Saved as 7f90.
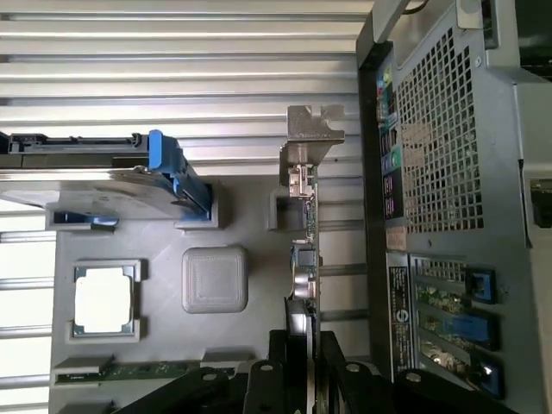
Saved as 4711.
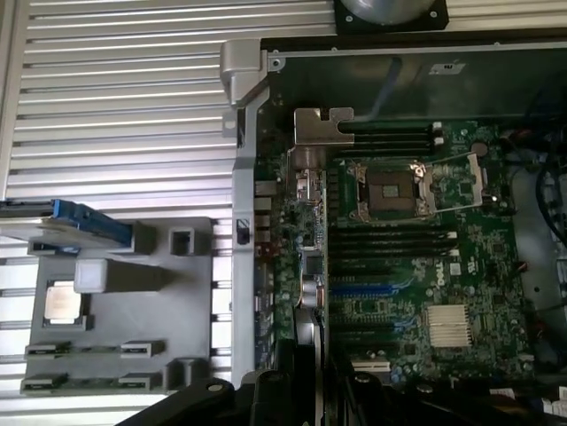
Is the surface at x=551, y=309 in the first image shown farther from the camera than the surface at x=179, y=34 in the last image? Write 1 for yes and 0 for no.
0
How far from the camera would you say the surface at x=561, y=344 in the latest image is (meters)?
0.386 meters.
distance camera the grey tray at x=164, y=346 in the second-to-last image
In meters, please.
0.275 meters.
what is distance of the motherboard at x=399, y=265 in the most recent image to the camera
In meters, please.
0.410 meters.
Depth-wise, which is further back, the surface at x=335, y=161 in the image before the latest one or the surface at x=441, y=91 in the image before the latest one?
The surface at x=335, y=161 in the image before the latest one.
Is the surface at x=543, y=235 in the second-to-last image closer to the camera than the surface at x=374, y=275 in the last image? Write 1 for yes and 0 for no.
1
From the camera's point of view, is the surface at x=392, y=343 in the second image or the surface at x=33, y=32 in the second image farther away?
The surface at x=33, y=32 in the second image.
